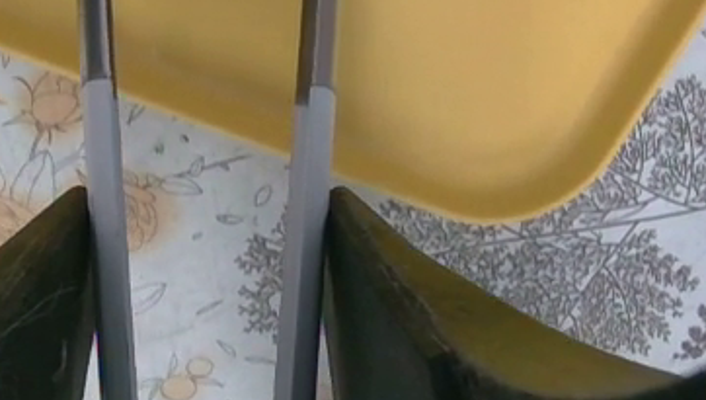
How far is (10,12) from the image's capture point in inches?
7.95

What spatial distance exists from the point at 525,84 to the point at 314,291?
127mm

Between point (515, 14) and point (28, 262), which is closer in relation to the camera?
point (28, 262)

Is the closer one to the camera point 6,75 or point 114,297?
point 114,297

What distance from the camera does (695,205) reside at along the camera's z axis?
278 mm

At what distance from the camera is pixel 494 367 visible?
75mm

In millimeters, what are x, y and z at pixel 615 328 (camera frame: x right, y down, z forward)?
(83, 40, 297)

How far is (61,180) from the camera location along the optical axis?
9.21 inches

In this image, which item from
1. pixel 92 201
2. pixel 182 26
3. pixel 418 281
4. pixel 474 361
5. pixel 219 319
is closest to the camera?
pixel 474 361

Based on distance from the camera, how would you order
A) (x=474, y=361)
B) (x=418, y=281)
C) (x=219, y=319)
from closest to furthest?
1. (x=474, y=361)
2. (x=418, y=281)
3. (x=219, y=319)

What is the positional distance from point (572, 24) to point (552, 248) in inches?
2.91

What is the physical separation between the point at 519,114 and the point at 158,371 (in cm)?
13.8

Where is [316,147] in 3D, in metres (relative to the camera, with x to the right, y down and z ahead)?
(-0.006, -0.009, 0.137)

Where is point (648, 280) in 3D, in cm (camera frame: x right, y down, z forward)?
(9.1, 2.4, 28.9)

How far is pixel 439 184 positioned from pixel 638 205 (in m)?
0.067

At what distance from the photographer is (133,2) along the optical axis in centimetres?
20.9

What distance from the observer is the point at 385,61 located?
231 mm

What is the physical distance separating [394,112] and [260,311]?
0.078 metres

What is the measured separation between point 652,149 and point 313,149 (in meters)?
0.160

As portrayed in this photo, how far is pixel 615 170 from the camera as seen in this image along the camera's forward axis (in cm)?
26.7

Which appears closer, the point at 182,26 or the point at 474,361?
the point at 474,361

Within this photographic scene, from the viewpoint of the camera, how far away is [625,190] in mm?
271

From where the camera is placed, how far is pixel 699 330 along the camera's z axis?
30.3cm
